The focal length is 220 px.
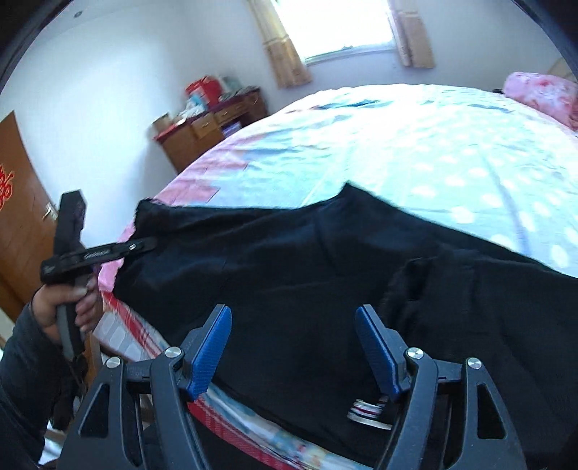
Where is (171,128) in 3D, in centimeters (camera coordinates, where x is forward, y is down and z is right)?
(159.6, -109.7, -109.2)

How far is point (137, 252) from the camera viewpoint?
0.25 meters

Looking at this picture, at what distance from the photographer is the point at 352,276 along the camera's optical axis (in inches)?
7.11

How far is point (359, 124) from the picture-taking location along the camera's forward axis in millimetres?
479

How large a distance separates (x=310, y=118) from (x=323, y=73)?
1801 millimetres

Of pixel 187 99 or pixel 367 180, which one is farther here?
pixel 187 99

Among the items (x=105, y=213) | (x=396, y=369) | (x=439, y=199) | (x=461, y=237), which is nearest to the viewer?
(x=396, y=369)

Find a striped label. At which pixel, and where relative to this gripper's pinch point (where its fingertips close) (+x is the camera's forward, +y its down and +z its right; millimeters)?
[365, 410], offset (-16, 71, 48)

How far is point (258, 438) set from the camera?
0.13 m

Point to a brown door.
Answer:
(18, 217)

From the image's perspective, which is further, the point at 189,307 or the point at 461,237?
the point at 189,307

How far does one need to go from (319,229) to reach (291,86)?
2373 mm

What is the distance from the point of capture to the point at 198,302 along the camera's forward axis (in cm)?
22.5

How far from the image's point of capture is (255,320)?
0.20m

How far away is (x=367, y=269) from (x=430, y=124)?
443mm

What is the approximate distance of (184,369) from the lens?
0.214 feet

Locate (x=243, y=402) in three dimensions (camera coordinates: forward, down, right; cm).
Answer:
(15.4, 13.0, -4.1)

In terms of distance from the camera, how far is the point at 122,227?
63.44 inches

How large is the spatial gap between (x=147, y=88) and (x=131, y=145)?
695 mm
